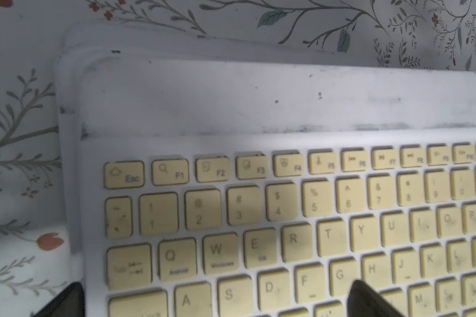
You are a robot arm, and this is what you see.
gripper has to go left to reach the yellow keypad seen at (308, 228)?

No.

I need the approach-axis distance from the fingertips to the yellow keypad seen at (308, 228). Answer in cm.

2.5 centimeters.

